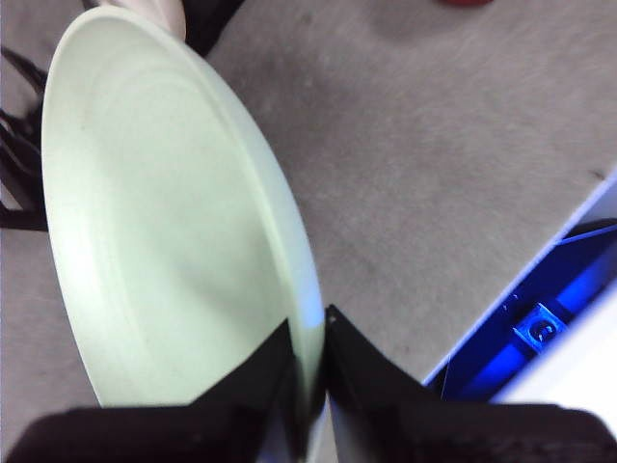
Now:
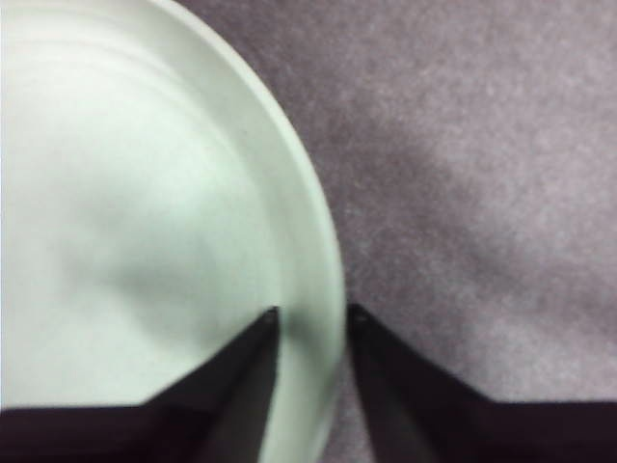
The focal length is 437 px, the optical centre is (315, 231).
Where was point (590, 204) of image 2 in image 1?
[493, 163]
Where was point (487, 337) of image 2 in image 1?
[455, 217]
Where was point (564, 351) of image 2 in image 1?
[486, 221]
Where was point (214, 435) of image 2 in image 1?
on the gripper
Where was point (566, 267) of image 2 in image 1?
[485, 187]
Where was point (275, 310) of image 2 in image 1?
on the gripper
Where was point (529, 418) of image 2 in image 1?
on the gripper
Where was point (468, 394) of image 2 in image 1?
on the gripper
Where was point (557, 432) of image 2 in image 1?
on the gripper
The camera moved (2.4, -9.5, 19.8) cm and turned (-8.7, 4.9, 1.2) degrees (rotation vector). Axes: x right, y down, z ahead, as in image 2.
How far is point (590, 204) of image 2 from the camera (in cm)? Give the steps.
Match in image 1: (493, 163)
Lens distortion: small
Without the rotation = (493, 163) rotated by (8.7, -4.9, -1.2) degrees = (454, 93)
Disparity in x = 454 - 590 = -136 px
Pixels from centre = 454 - 315 = 139 px
Depth = (focal length × move right - pixels from centre × move ahead) / disparity = (437 × 2.4 - 139 × 19.8) / (-136) = (1048.8 - 2752.2) / (-136) = -1703.4 / (-136) = 12.5 cm
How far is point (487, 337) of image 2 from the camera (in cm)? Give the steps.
Match in image 1: (455, 217)
Lens distortion: small
Without the rotation = (455, 217) rotated by (8.7, -4.9, -1.2) degrees = (416, 148)
Disparity in y = 148 - 337 = -189 px
Pixels from centre = 148 - 231 = -83 px
Depth = (focal length × move down - pixels from centre × move ahead) / disparity = (437 × (-9.5) - (-83) × 19.8) / (-189) = (-4151.5 - (-1643.4)) / (-189) = -2508.1 / (-189) = 13.3 cm
